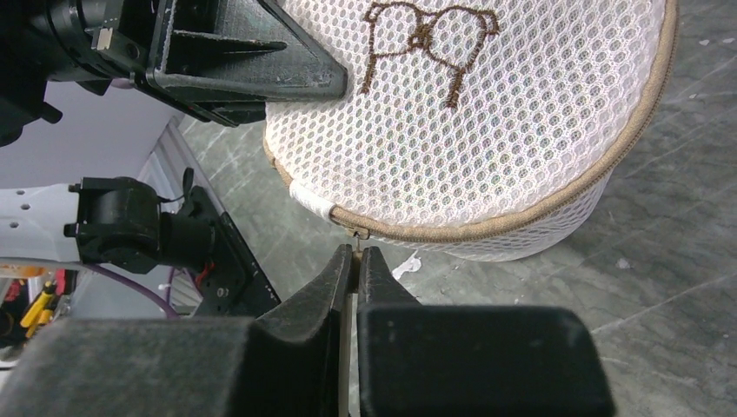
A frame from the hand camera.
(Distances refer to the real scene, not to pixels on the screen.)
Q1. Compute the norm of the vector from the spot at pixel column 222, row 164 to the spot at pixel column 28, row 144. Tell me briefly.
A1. 30.0 cm or so.

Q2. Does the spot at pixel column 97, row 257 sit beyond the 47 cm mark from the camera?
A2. no

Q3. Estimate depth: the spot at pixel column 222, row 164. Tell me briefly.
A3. It's 52.4 cm away.

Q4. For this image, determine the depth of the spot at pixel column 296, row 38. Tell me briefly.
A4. Approximately 16.3 cm.

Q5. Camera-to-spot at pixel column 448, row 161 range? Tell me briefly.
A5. 13.9 cm.

